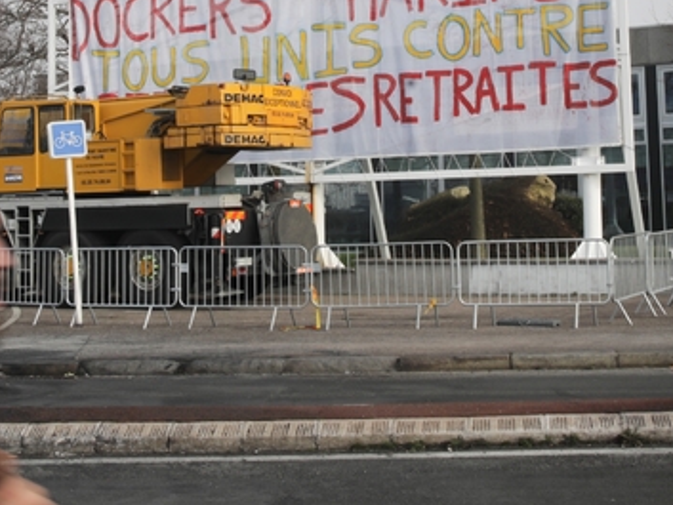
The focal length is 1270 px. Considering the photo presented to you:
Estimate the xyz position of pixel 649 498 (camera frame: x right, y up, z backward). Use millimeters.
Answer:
(1576, -1242, -6615)

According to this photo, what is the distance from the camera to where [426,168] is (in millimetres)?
23975

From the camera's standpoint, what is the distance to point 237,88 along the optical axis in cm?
1940

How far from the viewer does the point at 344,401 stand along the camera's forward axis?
33.3ft

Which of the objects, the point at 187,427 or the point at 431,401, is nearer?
the point at 187,427

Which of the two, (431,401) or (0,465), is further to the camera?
(431,401)

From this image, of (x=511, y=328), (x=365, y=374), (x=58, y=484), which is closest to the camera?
(x=58, y=484)

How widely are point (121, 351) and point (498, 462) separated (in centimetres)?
691

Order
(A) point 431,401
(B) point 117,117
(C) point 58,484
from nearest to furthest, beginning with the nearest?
(C) point 58,484 < (A) point 431,401 < (B) point 117,117

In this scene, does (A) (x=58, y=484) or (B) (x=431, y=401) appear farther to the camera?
(B) (x=431, y=401)

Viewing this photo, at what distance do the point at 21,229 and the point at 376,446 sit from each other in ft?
46.4

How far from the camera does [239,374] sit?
40.8ft

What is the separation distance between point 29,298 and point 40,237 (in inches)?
130

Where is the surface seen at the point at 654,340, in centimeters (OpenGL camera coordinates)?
(337, -93, -1385)

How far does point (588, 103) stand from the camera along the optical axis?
812 inches

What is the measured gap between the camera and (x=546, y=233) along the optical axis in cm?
2966

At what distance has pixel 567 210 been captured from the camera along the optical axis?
3164cm

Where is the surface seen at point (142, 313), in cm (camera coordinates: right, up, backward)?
(-282, -89, -1830)

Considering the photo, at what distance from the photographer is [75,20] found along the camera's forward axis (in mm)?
23945

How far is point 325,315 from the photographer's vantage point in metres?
16.9

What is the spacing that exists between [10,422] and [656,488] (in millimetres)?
4326

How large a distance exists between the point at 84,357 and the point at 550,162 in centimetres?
1173

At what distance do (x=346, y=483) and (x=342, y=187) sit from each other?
84.9ft
